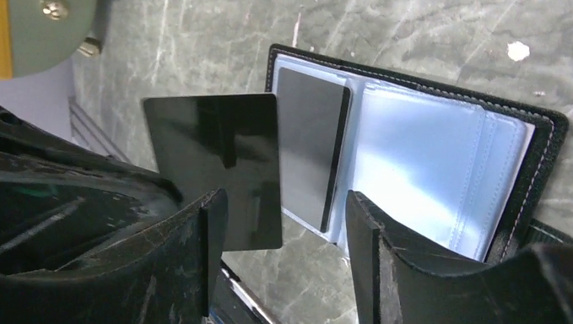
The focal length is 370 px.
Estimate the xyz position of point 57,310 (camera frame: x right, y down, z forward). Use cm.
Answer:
(-3.2, 2.0, 5.2)

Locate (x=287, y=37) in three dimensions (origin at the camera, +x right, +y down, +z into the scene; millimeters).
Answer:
(1, -74, 216)

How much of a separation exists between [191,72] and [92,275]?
0.26 metres

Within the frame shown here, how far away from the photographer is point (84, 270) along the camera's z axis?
72mm

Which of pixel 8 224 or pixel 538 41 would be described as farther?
pixel 8 224

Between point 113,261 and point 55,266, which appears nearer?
point 113,261

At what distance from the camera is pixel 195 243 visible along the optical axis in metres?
0.11

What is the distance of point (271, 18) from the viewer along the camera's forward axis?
22.4 centimetres

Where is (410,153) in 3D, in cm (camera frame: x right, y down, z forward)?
(5.6, -0.4, 16.3)

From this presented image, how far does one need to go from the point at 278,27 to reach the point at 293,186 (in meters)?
0.10

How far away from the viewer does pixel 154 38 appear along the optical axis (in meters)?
0.35

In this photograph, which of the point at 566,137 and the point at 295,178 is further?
the point at 295,178

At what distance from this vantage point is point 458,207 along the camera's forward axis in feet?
0.49

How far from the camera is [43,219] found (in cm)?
16.1

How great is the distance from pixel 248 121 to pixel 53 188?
0.281 feet

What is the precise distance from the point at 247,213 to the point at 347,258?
0.253ft

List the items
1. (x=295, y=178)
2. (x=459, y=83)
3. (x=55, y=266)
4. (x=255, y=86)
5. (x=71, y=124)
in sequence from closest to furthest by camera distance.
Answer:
(x=459, y=83) < (x=55, y=266) < (x=295, y=178) < (x=255, y=86) < (x=71, y=124)

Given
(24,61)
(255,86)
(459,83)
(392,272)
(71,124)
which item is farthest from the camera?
(71,124)

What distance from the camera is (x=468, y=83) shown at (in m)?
0.14

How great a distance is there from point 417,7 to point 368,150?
0.224 ft

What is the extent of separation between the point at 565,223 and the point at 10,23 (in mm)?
477

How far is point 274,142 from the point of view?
15.3 centimetres

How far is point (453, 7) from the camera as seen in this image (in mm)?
142
